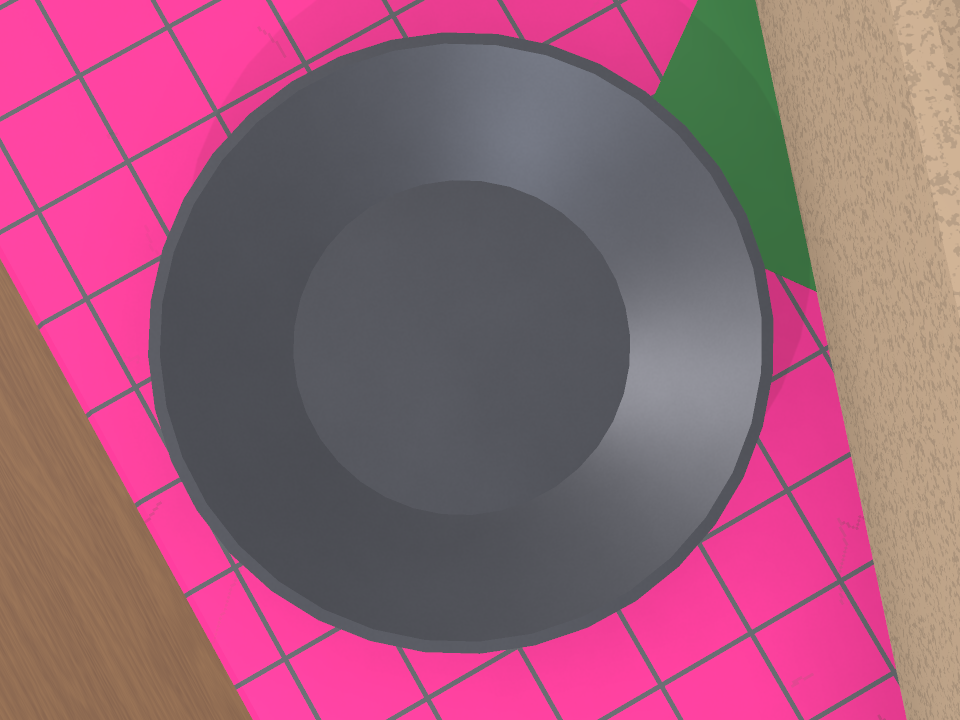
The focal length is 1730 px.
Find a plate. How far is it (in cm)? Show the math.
Pixel: (461, 343)
Edge pixels: (149, 334), (772, 351)
Span in the image = sqrt((772 - 149)**2 + (351 - 334)**2) = 623 px
Actual span ~ 15.8 cm
Depth = focal length * actual span / span in the image = 1730 * 15.8 / 623 = 43.9 cm
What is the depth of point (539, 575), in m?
0.441
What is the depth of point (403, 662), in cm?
45.4
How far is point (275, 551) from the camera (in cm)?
43.6
